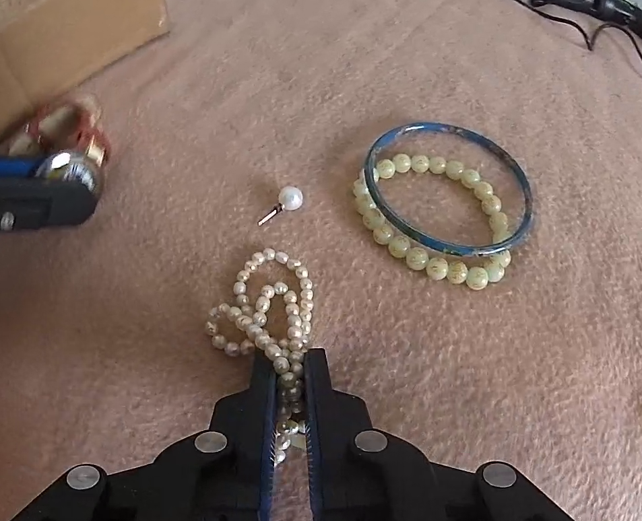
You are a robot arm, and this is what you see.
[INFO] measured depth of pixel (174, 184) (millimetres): 155
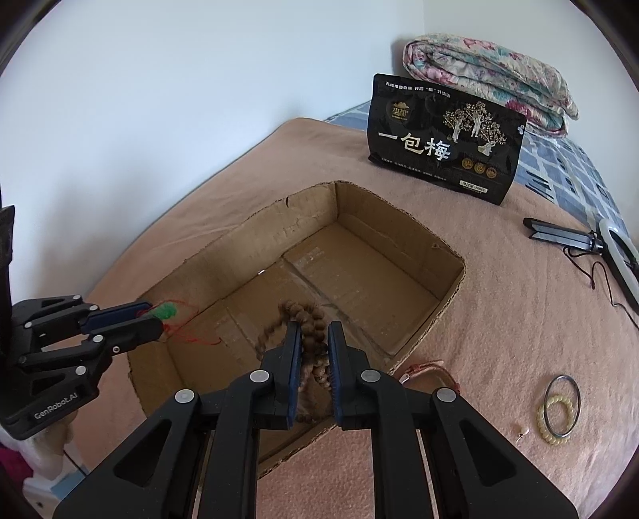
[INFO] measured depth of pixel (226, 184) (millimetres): 377
